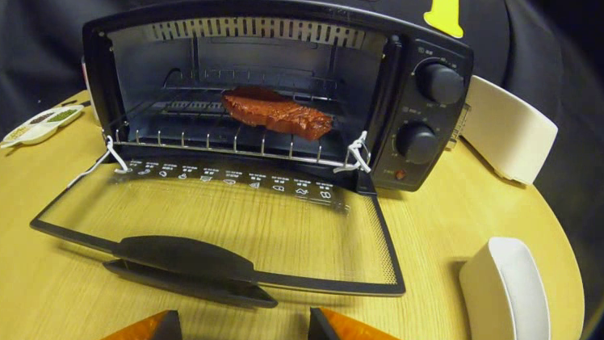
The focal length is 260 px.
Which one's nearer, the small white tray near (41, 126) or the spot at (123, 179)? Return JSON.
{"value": "spot at (123, 179)"}
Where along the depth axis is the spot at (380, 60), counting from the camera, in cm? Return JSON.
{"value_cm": 19.1}
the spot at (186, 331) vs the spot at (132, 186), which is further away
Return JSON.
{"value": "spot at (132, 186)"}
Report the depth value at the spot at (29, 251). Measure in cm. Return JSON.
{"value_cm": 12.9}
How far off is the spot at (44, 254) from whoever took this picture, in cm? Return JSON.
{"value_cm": 13.3}
